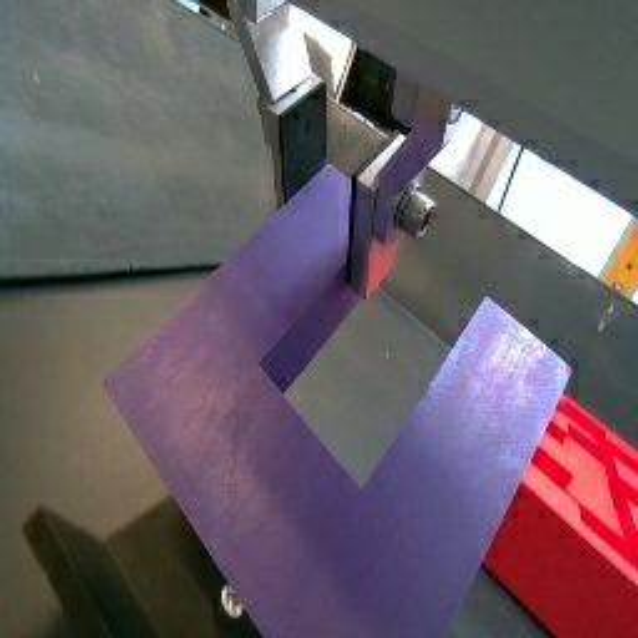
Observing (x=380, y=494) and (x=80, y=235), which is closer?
(x=380, y=494)

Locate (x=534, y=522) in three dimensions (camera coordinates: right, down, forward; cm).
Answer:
(13.2, 9.1, 22.9)

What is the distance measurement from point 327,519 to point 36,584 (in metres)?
0.104

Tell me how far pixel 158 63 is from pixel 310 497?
33.5cm

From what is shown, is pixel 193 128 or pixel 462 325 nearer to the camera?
pixel 193 128

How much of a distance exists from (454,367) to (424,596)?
0.068 metres

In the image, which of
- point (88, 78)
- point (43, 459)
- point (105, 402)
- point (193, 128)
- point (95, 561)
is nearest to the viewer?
point (95, 561)

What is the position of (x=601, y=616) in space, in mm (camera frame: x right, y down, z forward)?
(162, 125, 216)

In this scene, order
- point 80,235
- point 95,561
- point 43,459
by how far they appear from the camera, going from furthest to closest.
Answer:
point 80,235, point 43,459, point 95,561

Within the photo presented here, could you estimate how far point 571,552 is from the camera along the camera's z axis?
22.0cm

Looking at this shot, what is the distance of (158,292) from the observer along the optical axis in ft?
0.983

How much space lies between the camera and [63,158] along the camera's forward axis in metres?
0.262

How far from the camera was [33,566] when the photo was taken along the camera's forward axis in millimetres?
139

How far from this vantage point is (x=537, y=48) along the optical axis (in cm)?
8.7

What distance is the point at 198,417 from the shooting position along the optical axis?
6.00 inches

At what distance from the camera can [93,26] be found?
30.0 cm

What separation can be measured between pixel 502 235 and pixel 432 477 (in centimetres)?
44.3

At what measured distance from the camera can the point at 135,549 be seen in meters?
0.153

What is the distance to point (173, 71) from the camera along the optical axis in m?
0.363

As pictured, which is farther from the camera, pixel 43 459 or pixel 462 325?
pixel 462 325

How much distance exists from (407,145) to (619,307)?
44.6 cm

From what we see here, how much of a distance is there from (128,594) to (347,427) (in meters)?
0.180

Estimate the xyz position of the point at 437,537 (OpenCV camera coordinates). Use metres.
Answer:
(0.044, 0.057, 0.134)
